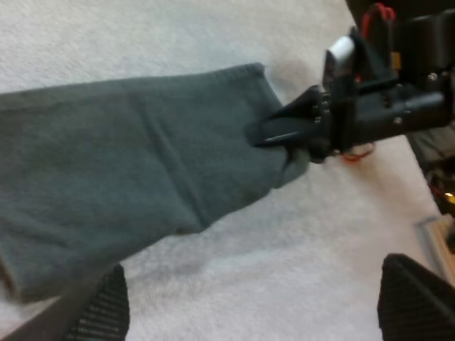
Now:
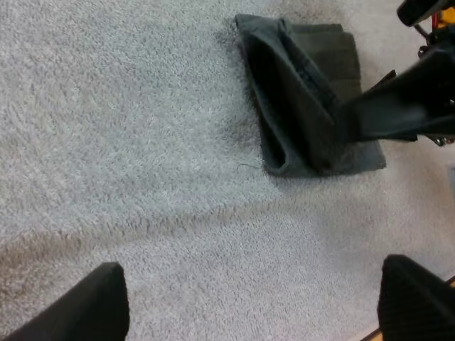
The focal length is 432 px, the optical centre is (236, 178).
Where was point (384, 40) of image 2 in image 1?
hidden
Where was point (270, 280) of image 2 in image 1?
out of view
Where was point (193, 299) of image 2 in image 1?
out of view
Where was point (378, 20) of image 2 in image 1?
hidden
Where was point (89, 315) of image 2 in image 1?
on the gripper
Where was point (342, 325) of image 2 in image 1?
out of view
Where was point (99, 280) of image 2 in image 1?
on the gripper
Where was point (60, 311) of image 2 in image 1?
on the gripper
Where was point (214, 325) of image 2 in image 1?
out of view
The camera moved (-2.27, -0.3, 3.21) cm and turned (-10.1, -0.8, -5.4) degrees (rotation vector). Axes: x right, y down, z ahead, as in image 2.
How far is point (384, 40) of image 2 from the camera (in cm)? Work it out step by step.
In image 1: hidden, so can't triangulate
Depth by eye ≈ 51.8 cm
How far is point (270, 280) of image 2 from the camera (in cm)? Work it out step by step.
In image 1: out of view, so can't triangulate
Depth by eye ≈ 33.5 cm
